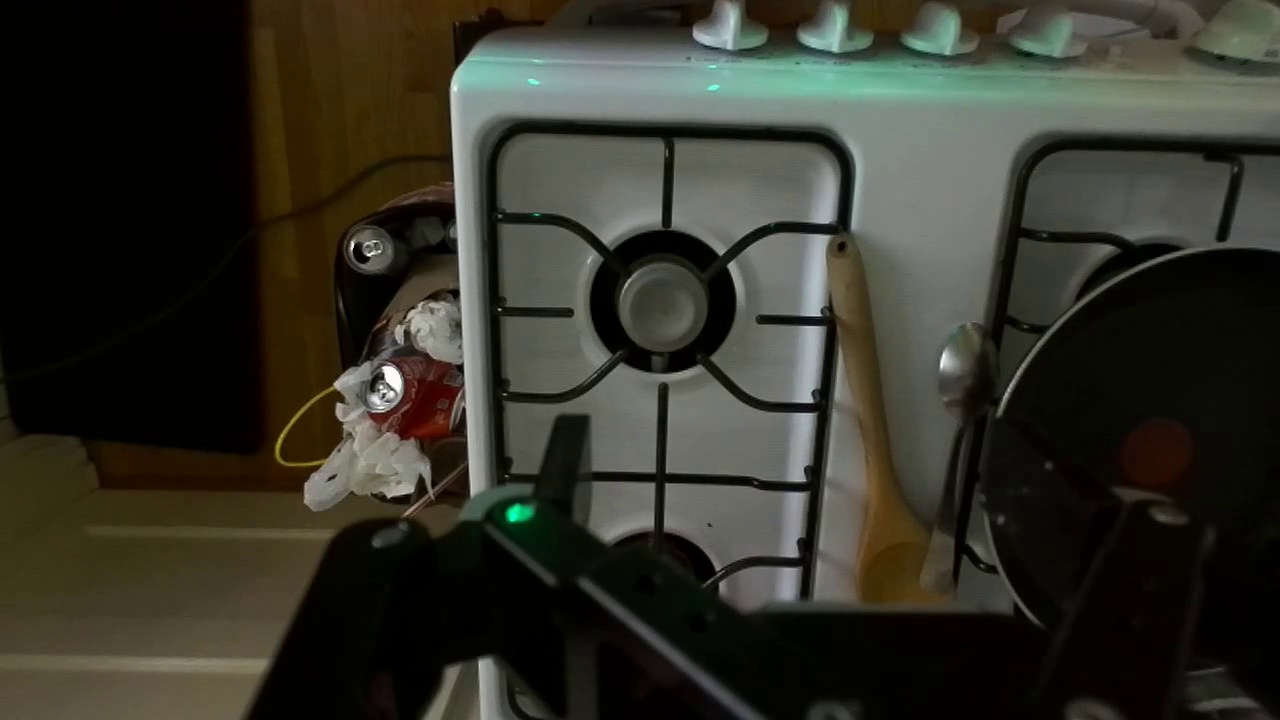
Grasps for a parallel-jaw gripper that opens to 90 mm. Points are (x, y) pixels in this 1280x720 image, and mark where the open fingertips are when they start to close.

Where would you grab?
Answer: [[572, 247], [597, 209]]

